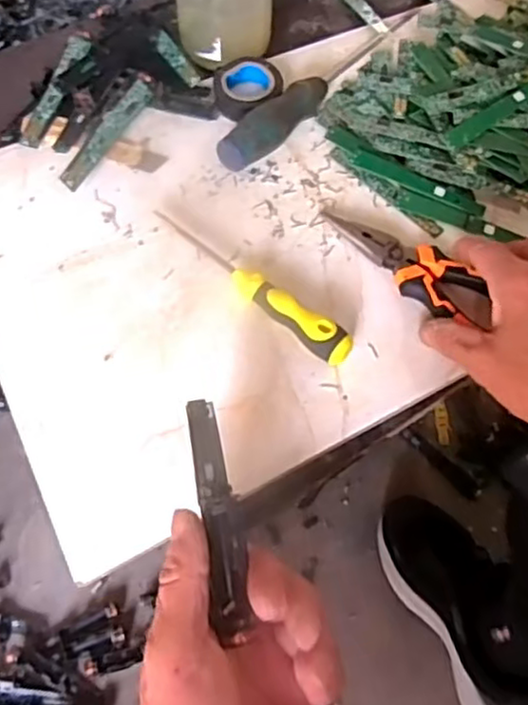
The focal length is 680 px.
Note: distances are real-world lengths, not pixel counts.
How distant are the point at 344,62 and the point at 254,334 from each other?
249 millimetres

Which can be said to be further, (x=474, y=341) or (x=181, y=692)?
(x=474, y=341)

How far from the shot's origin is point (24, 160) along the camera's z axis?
45.9 cm

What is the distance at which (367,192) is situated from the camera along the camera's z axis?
1.524ft

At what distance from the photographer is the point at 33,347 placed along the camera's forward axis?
0.400 metres

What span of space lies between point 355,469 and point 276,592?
1.737 ft

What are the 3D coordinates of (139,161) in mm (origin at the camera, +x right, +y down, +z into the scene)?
(-87, -134, 466)

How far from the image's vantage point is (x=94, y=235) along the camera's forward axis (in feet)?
1.438

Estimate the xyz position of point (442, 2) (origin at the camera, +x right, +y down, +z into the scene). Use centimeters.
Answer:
(15.2, -29.9, 54.9)

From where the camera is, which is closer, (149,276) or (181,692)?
(181,692)

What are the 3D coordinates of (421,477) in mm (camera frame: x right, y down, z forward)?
(188, 146, 830)

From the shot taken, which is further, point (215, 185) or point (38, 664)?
point (38, 664)

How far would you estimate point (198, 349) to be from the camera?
41.3cm

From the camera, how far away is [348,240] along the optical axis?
445 mm

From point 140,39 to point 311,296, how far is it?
9.76 inches

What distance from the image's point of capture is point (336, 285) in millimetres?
432

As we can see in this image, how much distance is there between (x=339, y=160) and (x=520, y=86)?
141mm

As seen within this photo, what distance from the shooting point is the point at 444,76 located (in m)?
0.485

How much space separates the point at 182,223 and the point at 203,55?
151mm

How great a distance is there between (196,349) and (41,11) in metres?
0.960

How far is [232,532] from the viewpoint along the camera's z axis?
324 millimetres

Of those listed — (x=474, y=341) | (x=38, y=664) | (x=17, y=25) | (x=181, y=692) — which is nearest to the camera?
(x=181, y=692)

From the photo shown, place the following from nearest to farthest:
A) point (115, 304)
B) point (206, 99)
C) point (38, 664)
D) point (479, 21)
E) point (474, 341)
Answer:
1. point (474, 341)
2. point (115, 304)
3. point (206, 99)
4. point (479, 21)
5. point (38, 664)
